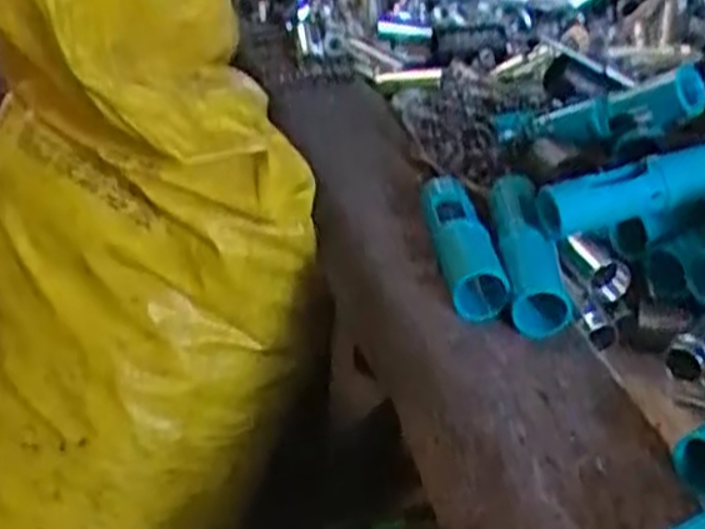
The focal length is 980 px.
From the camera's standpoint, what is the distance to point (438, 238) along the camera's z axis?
549 millimetres

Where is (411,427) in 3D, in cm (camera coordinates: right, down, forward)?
(3.1, 8.4, 50.9)

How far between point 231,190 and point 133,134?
69 mm

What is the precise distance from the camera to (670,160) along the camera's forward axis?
536 mm

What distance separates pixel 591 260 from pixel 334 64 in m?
0.31

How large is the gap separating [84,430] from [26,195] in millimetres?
173

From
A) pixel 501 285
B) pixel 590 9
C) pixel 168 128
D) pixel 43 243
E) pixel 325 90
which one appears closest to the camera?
pixel 501 285

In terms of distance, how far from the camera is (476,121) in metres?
0.74

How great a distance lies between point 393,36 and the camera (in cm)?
92.0

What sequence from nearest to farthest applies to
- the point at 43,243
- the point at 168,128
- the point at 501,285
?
1. the point at 501,285
2. the point at 168,128
3. the point at 43,243

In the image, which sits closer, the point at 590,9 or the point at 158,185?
the point at 158,185

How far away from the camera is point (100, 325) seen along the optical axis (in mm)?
665

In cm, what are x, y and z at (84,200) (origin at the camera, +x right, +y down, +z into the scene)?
(-18.3, -4.4, 66.4)

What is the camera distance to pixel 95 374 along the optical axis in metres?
0.69

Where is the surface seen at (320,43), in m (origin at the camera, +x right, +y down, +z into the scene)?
(-0.028, -0.192, 0.852)

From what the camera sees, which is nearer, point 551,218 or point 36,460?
point 551,218

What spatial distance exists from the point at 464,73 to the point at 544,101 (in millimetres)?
100

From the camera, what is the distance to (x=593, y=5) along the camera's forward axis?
96.7 centimetres

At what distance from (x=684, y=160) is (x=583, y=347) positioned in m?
0.12

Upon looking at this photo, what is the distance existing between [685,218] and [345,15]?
0.48 metres

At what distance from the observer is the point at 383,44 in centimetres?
89.7

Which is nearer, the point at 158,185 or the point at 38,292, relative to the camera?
the point at 158,185

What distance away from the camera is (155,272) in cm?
64.3
